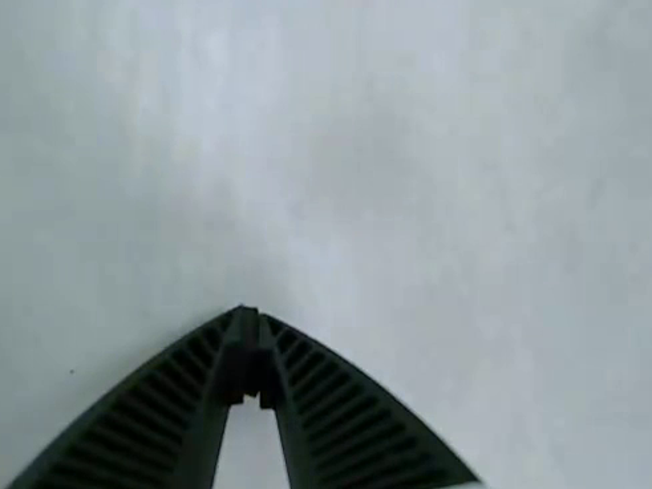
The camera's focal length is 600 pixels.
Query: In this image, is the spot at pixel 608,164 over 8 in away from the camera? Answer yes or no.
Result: no
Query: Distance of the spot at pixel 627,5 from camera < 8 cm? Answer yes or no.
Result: no
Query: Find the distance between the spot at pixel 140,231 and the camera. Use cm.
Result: 12.7 cm
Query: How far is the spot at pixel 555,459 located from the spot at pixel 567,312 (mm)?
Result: 31 mm
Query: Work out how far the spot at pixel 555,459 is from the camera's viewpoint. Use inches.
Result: 5.1 in
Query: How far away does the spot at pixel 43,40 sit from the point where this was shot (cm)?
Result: 12.3 cm
